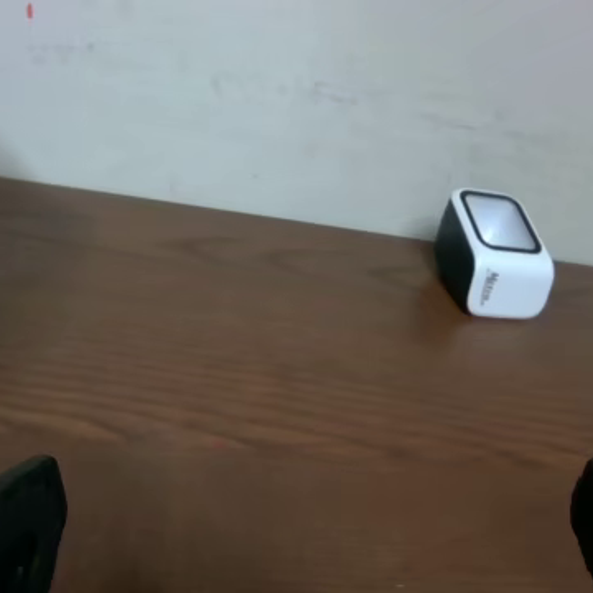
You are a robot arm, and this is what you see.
Right or left: which way to slide the gripper toward the white barcode scanner at pixel (491, 256)? Reply in plain English.
Should be right.
how far do I still have to push forward to be even with the white barcode scanner at pixel (491, 256)
(Unit: millimeters) Reply in plain English.
383 mm or so.
